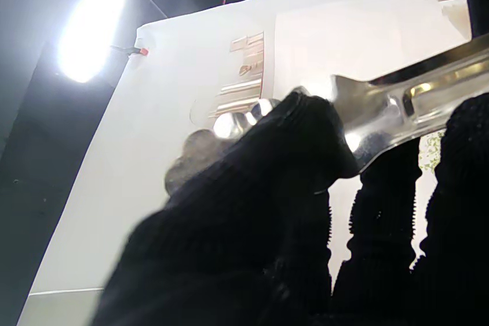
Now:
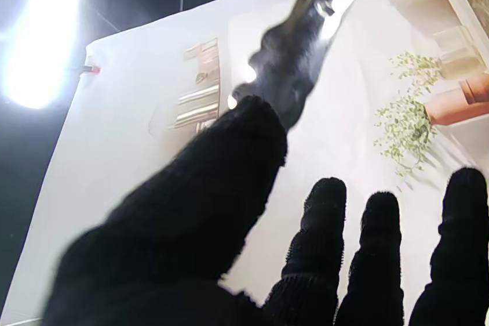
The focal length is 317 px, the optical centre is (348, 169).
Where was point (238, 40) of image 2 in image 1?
[284, 38]
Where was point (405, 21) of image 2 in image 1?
[458, 32]
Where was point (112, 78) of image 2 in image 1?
[159, 61]
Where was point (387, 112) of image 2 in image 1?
hidden
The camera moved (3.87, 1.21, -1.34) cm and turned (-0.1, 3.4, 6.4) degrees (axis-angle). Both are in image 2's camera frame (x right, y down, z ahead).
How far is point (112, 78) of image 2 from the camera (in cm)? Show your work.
Match in image 1: (159, 61)
Lens distortion: small
Corrected for the turn = (159, 61) rotated by (0.1, -3.4, -6.4) degrees = (121, 80)
Parallax in x = 121 − 112 = 9 px, too small to triangulate
Estimated depth ≈ 100.6 cm
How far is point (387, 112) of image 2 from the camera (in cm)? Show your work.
Match in image 1: hidden, so can't triangulate
Estimated depth ≈ 72.6 cm
